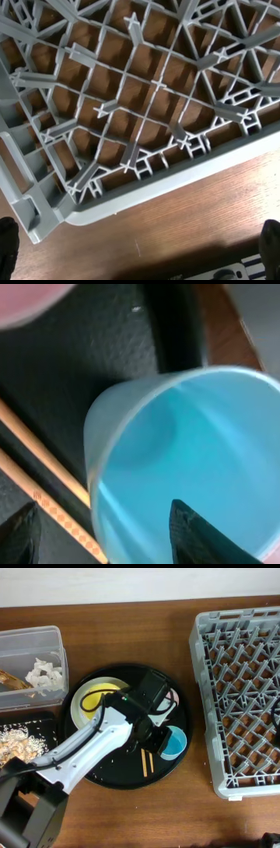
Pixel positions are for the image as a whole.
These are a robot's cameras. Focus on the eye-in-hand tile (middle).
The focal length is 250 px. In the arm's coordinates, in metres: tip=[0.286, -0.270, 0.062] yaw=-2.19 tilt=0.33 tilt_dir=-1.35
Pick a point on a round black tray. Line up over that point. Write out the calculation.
Round black tray: at (59, 354)
Going straight down, the gripper lands at: (81, 455)
Error right in the picture ~ -0.011 m
Error up in the picture ~ 0.062 m
Picture right, in the arm's axes = (cos(yaw), sin(yaw)) = (cos(-2.19), sin(-2.19)) = (-0.580, -0.814)
Picture up, in the arm's axes = (-sin(yaw), cos(yaw)) = (0.814, -0.580)
Move = error right * picture right + error up * picture up = -0.011 * (-0.580, -0.814) + 0.062 * (0.814, -0.580) = (0.057, -0.027) m
Goal = tip + move = (0.286, -0.270) + (0.057, -0.027) = (0.343, -0.297) m
Distance to move = sqrt(0.057**2 + (-0.027)**2) = 0.063 m
Lined up before the move (within 0.02 m)? 0.063 >= 0.02, so no
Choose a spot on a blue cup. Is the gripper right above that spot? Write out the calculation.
Blue cup: at (208, 455)
Going straight down, the gripper lands at: (81, 455)
Error right in the picture ~ 0.060 m
Error up in the picture ~ 0.011 m
Picture right, in the arm's axes = (cos(yaw), sin(yaw)) = (cos(-2.19), sin(-2.19)) = (-0.580, -0.814)
Picture up, in the arm's axes = (-sin(yaw), cos(yaw)) = (0.814, -0.580)
Move = error right * picture right + error up * picture up = 0.060 * (-0.580, -0.814) + 0.011 * (0.814, -0.580) = (-0.026, -0.055) m
Goal = tip + move = (0.286, -0.270) + (-0.026, -0.055) = (0.260, -0.325) m
Distance to move = sqrt((-0.026)**2 + (-0.055)**2) = 0.061 m
Lined up (within 0.02 m)? 0.061 >= 0.02, so no
